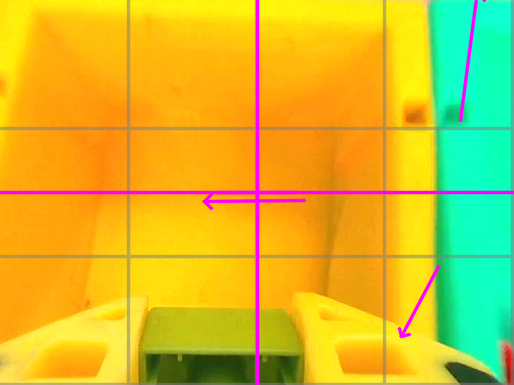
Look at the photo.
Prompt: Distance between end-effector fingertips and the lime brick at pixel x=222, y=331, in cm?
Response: 1.6 cm

